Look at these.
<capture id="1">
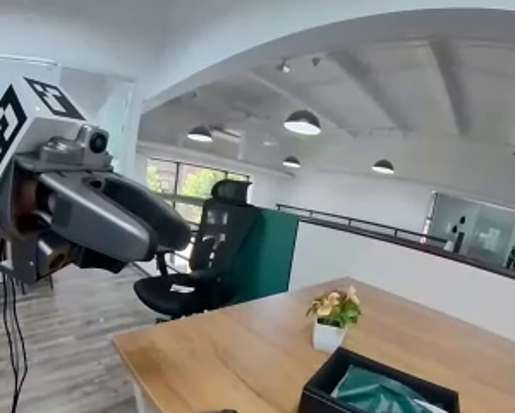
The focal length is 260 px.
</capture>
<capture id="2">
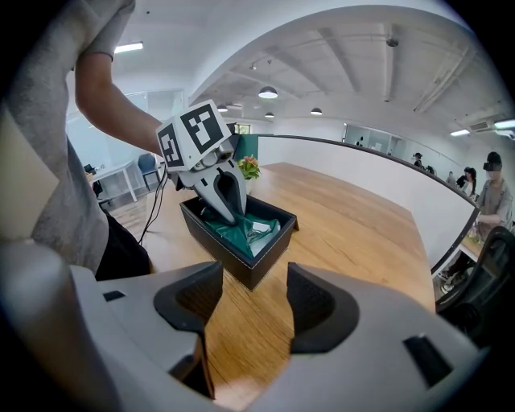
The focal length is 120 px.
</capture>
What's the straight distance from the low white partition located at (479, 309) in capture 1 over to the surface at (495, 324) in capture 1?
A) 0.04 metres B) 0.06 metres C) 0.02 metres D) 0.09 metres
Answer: D)
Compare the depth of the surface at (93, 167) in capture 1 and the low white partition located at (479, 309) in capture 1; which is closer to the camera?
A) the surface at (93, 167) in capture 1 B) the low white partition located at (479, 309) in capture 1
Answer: A)
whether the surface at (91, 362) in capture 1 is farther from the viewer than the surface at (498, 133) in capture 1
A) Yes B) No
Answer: B)
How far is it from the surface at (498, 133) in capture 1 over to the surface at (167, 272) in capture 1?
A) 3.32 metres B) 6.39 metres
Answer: B)
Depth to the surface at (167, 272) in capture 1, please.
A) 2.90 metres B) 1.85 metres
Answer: B)
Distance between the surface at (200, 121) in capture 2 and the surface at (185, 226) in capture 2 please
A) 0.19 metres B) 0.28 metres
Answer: B)
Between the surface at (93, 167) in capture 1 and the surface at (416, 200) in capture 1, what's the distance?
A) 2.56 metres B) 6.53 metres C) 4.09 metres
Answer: B)
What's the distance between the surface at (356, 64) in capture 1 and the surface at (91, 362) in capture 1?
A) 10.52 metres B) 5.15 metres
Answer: B)
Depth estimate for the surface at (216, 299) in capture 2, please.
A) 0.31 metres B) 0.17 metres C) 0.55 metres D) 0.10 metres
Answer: D)
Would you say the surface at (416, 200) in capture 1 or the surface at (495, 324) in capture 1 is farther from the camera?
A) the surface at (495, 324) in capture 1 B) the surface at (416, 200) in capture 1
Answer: B)
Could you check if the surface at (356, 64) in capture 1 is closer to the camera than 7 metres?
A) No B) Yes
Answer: B)
